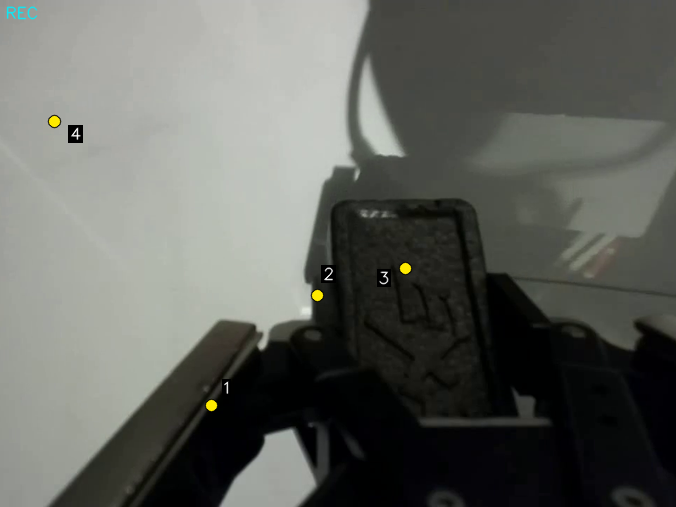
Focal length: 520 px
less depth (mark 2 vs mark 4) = mark 2
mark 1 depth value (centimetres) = 9.7
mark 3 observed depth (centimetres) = 16.0
